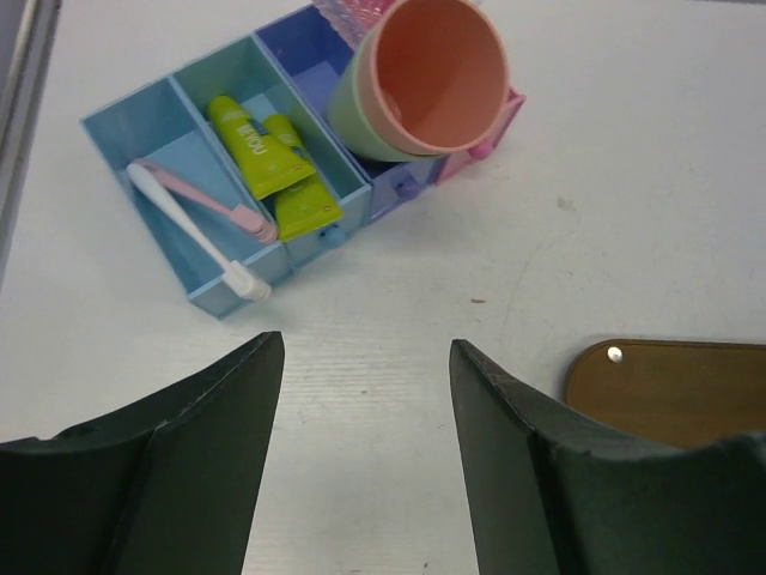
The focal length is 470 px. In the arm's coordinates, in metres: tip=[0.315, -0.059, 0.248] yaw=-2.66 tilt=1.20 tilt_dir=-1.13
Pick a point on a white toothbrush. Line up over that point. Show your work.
White toothbrush: at (248, 286)
Where the gripper would land: (348, 405)
Gap right in the image ≈ -0.066 m
Gap up in the image ≈ 0.064 m
Image right, in the arm's axes = (cos(yaw), sin(yaw)) = (cos(-2.66), sin(-2.66)) = (-0.886, -0.463)
Image up, in the arm's axes = (-sin(yaw), cos(yaw)) = (0.463, -0.886)
Move = gap right × image right + gap up × image up = -0.066 × (-0.886, -0.463) + 0.064 × (0.463, -0.886) = (0.088, -0.026) m
New position = tip + move = (0.315, -0.059) + (0.088, -0.026) = (0.403, -0.085) m
Length of the move = √(0.088² + (-0.026)²) = 0.092 m
Lined up to begin with (within 0.02 m)? 0.092 ≥ 0.02, so no
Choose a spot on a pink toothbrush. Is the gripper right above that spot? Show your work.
Pink toothbrush: at (245, 218)
Where the gripper would land: (348, 405)
Gap right in the image ≈ -0.072 m
Gap up in the image ≈ 0.111 m
Image right, in the arm's axes = (cos(yaw), sin(yaw)) = (cos(-2.66), sin(-2.66)) = (-0.886, -0.463)
Image up, in the arm's axes = (-sin(yaw), cos(yaw)) = (0.463, -0.886)
Move = gap right × image right + gap up × image up = -0.072 × (-0.886, -0.463) + 0.111 × (0.463, -0.886) = (0.115, -0.065) m
New position = tip + move = (0.315, -0.059) + (0.115, -0.065) = (0.430, -0.124) m
Length of the move = √(0.115² + (-0.065)²) = 0.132 m
Lined up (within 0.02 m)? 0.132 ≥ 0.02, so no
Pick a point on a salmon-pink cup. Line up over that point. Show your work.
Salmon-pink cup: at (435, 78)
Where the gripper would land: (348, 405)
Gap right in the image ≈ 0.051 m
Gap up in the image ≈ 0.210 m
Image right, in the arm's axes = (cos(yaw), sin(yaw)) = (cos(-2.66), sin(-2.66)) = (-0.886, -0.463)
Image up, in the arm's axes = (-sin(yaw), cos(yaw)) = (0.463, -0.886)
Move = gap right × image right + gap up × image up = 0.051 × (-0.886, -0.463) + 0.210 × (0.463, -0.886) = (0.052, -0.210) m
New position = tip + move = (0.315, -0.059) + (0.052, -0.210) = (0.367, -0.269) m
Length of the move = √(0.052² + (-0.210)²) = 0.216 m
Lined up to begin with (within 0.02 m)? 0.216 ≥ 0.02, so no
